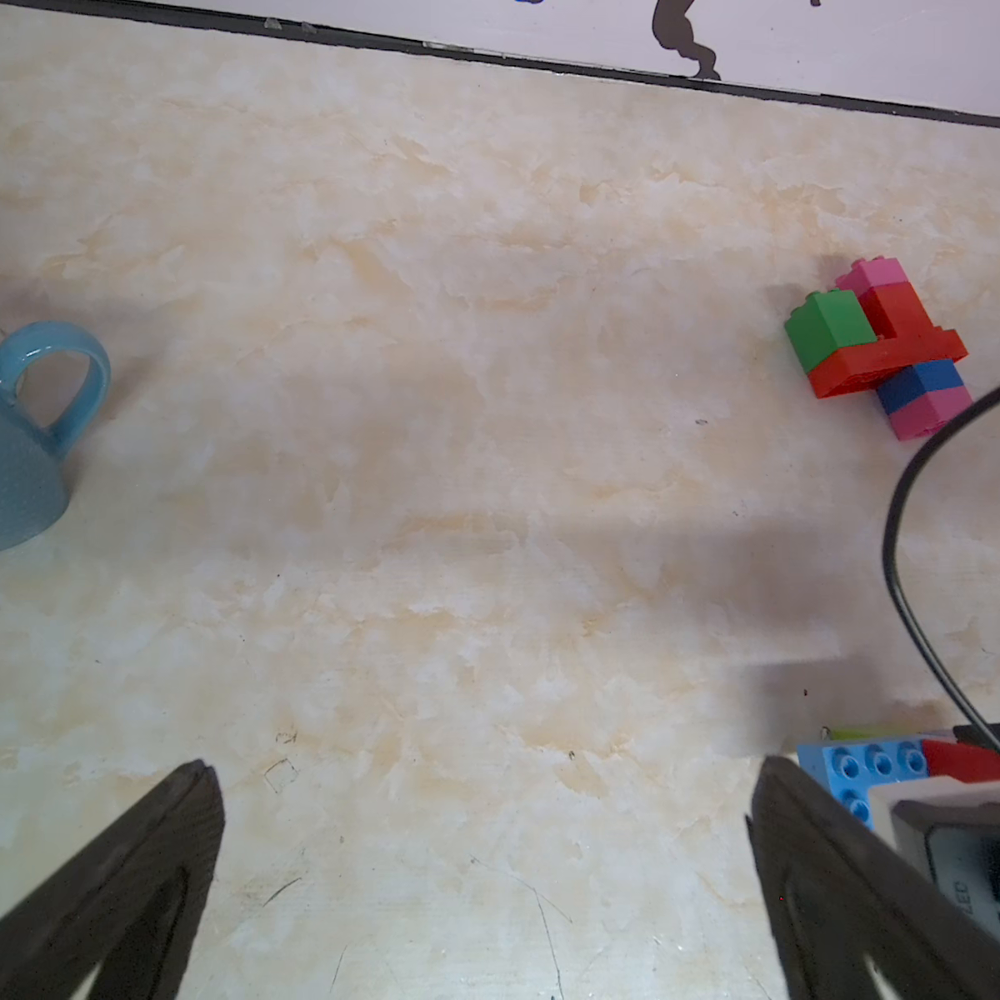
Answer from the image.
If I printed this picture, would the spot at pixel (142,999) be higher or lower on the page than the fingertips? lower
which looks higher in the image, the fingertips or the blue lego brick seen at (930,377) the blue lego brick seen at (930,377)
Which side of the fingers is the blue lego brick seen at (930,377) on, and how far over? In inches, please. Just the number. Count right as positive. +11.4
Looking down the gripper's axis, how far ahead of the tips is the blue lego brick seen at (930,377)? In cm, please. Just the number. 28.5
